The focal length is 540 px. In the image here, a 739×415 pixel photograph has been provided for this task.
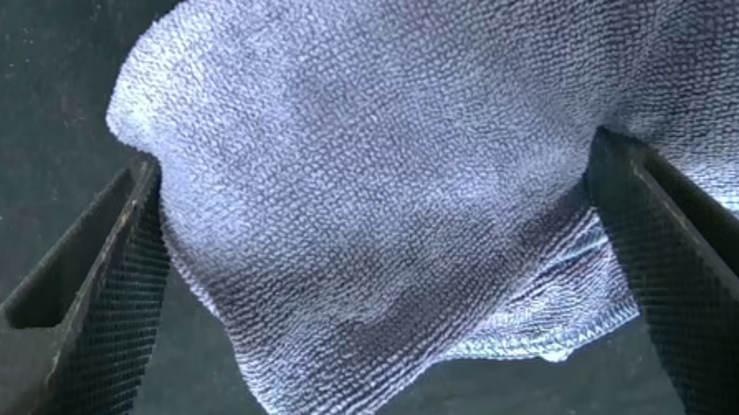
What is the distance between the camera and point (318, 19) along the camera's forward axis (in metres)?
0.09

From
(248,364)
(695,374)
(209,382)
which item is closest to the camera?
(695,374)

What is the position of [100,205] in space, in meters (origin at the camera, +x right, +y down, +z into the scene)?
(-0.048, 0.000, 0.093)

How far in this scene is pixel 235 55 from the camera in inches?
3.70

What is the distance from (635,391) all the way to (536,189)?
0.298 ft

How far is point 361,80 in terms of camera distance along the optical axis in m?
0.10

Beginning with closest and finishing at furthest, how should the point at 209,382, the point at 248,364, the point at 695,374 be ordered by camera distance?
the point at 695,374 → the point at 248,364 → the point at 209,382

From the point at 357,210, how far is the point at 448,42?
0.04m

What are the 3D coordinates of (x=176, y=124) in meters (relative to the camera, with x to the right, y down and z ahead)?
(-0.036, -0.016, 0.098)

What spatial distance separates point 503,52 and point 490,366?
9.1 centimetres

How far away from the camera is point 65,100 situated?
100 mm

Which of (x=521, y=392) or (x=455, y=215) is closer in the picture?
(x=455, y=215)

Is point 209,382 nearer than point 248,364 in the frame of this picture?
No

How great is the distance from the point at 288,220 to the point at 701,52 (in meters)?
0.09

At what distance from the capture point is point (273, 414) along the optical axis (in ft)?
0.37

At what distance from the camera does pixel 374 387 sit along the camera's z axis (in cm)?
11.3

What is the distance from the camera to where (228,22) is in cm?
9.2

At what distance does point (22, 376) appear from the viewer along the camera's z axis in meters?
0.07

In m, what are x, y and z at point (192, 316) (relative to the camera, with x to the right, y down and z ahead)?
(-0.044, 0.027, 0.131)

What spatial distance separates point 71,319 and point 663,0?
0.11m

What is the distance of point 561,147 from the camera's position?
11.3 centimetres

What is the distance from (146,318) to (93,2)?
5.9cm

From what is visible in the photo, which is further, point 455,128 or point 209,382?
point 209,382
